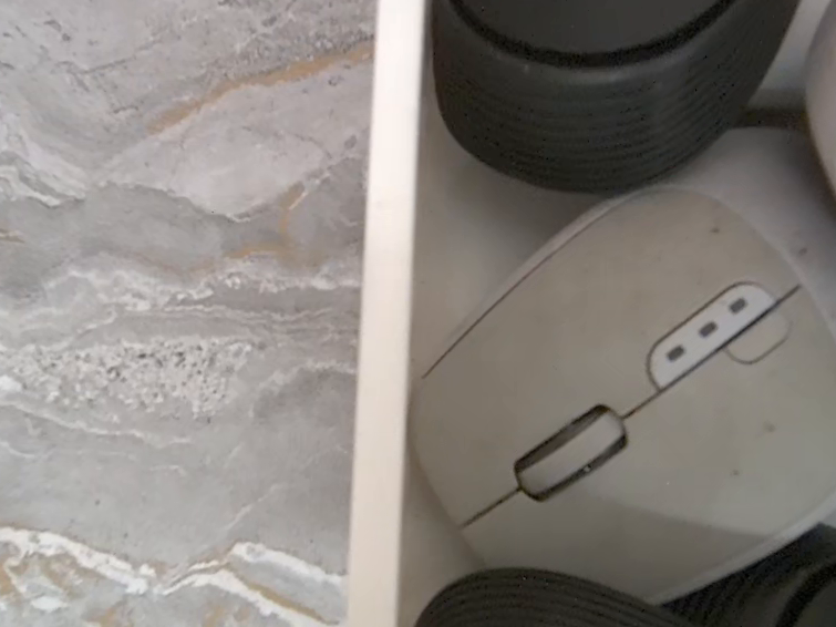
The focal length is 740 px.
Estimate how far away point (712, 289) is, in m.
0.12
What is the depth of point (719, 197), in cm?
12.5
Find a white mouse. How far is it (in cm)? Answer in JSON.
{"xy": [688, 379], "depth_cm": 12.5}
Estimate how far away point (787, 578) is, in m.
0.13
